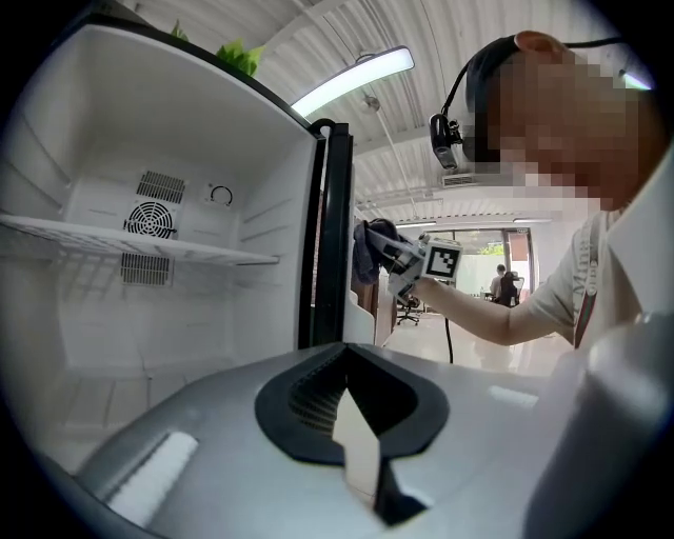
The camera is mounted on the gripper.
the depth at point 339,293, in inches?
It's 7.5 inches away.

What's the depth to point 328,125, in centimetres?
I'd say 20.1 centimetres.

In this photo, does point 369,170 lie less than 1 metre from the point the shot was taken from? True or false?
False

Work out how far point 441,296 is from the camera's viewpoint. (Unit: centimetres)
About 29.7 centimetres.

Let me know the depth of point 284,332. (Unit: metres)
0.199 metres from the camera.

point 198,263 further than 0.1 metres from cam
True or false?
True

